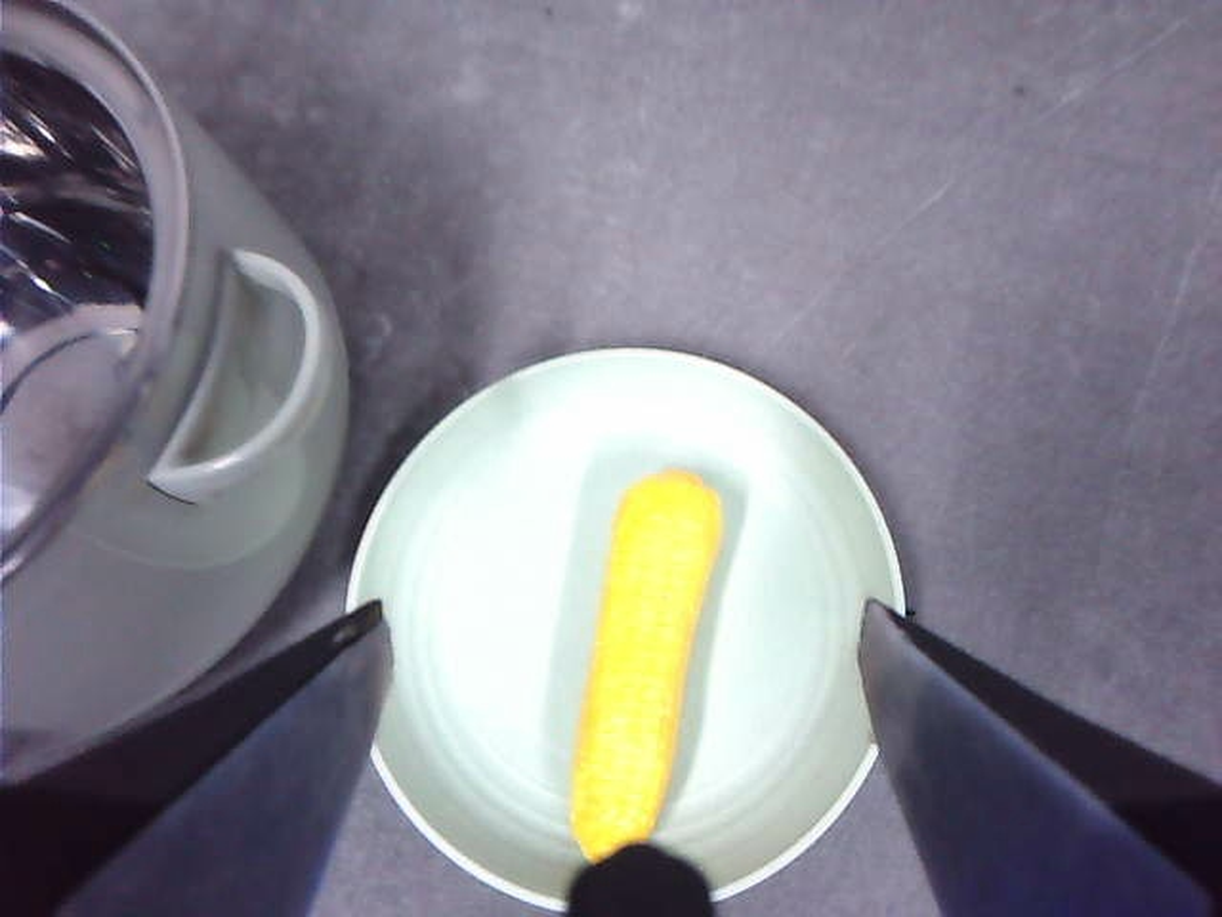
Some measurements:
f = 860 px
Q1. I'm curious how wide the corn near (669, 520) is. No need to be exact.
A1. 3 centimeters

